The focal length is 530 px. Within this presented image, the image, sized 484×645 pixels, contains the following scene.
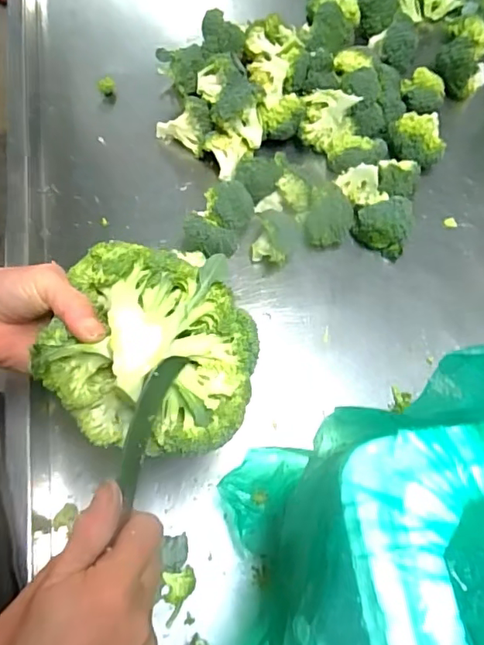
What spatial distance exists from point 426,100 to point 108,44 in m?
0.393

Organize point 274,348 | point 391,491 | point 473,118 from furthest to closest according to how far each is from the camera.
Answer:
point 473,118
point 274,348
point 391,491

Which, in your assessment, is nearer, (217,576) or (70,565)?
(70,565)

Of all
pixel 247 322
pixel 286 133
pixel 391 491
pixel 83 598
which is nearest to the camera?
pixel 391 491

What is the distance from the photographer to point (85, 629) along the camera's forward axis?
264 mm

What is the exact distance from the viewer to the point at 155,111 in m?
0.600

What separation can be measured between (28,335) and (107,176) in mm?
284

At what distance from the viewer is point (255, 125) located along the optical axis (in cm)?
54.1

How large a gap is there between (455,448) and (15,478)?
1.109ft

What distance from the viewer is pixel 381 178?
538 millimetres

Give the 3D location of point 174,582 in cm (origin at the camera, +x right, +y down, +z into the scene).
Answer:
(-5.2, 19.8, 41.1)

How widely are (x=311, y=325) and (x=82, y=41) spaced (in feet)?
1.561

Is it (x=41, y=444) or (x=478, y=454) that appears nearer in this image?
(x=478, y=454)

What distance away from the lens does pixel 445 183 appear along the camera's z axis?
574 millimetres

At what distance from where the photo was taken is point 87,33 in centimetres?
66.5

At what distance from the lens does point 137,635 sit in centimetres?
27.0

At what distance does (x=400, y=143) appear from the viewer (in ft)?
1.821

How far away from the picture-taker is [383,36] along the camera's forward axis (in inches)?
24.55

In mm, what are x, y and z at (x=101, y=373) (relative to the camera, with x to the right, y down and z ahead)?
(-94, 34, 351)

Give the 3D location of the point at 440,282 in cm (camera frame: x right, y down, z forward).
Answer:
(19.7, -4.1, 53.5)

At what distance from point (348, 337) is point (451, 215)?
18.2 centimetres

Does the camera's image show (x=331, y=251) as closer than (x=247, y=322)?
No

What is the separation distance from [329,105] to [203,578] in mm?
462
